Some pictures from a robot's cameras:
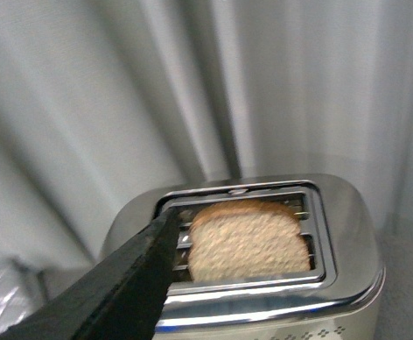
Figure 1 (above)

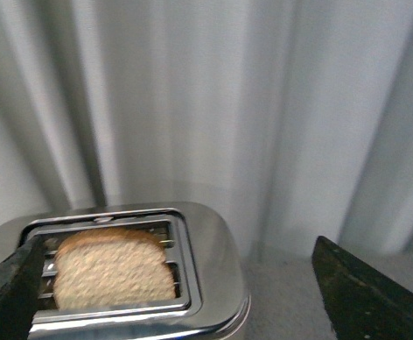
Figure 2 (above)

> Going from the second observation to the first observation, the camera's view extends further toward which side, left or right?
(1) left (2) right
(1) left
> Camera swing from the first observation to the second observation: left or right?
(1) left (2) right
(2) right
